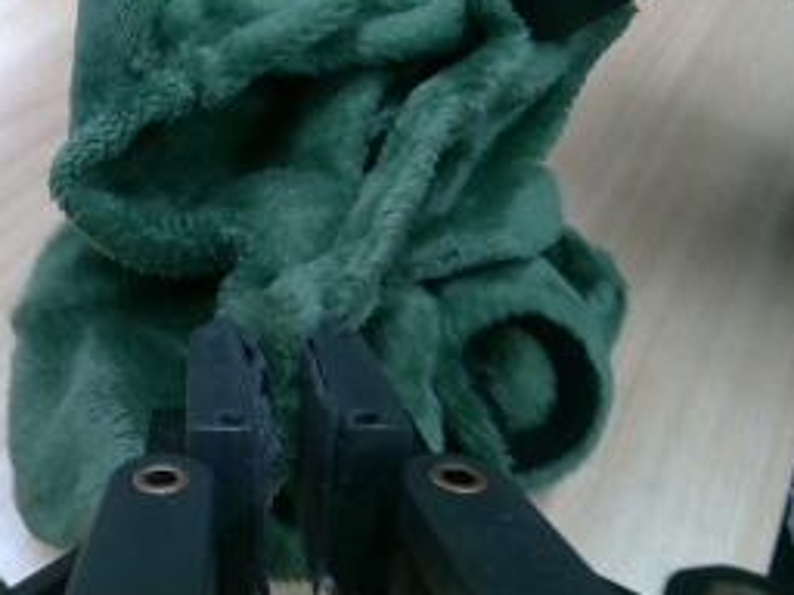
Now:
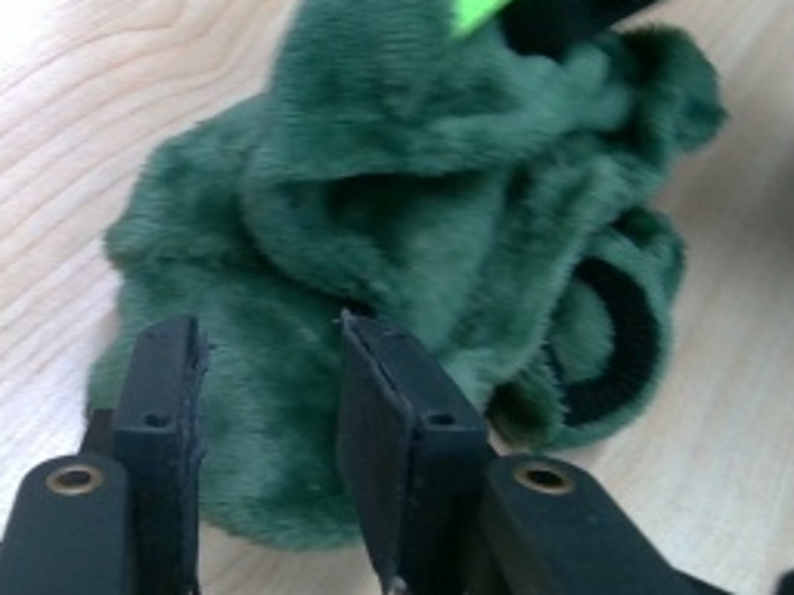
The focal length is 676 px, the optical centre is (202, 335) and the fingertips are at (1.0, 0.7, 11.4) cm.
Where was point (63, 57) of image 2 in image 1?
[10, 126]
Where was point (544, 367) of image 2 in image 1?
[486, 421]
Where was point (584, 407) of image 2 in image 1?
[530, 455]
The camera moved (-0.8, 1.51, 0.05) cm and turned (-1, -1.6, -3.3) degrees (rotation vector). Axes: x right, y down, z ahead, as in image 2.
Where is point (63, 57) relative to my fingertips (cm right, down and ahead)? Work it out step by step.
In image 1: (10, 126)
Lens distortion: small
With the camera's turn undone = (10, 126) rotated by (1, 1.6, 3.3) degrees = (42, 104)
Shift in y = 104 − 57 = 47 px
Pixels from centre = 104 − 335 = -231 px
Depth = (focal length × move down − pixels from centre × move ahead) / shift = (676 × 1.51 − (-231) × 0.05) / 47 = (1020.76 − (-11.55)) / 47 = 1032.31 / 47 = 22.0 cm
Right of the camera = (x − centre x) × depth / focal length = (63 − 202) × 22.0 / 676 = -4.5 cm
Down from the camera = (y − centre y) × depth / focal length = (57 − 335) × 22.0 / 676 = -9.0 cm
Offset = (right, down, depth) − fingertips = (-4.5, -9.0, 22.0) − (1.0, 0.7, 11.4) = (-5.5, -9.7, 10.6) cm
Between the fingers? no
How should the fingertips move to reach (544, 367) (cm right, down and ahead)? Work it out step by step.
In image 1: (486, 421)
Lens distortion: small
With the camera's turn undone = (486, 421) rotated by (1, 1.6, 3.3) degrees = (503, 427)
Shift in y = 427 − 367 = 60 px
Pixels from centre = 427 − 335 = 92 px
Depth = (focal length × move down − pixels from centre × move ahead) / shift = (676 × 1.51 − 92 × 0.05) / 60 = (1020.76 − 4.6) / 60 = 1016.16 / 60 = 16.9 cm
Right of the camera = (x − centre x) × depth / focal length = (544 − 202) × 16.9 / 676 = 8.5 cm
Down from the camera = (y − centre y) × depth / focal length = (367 − 335) × 16.9 / 676 = 0.8 cm
Offset = (right, down, depth) − fingertips = (8.5, 0.8, 16.9) − (1.0, 0.7, 11.4) = (7.5, 0.1, 5.5) cm
Between the fingers? no
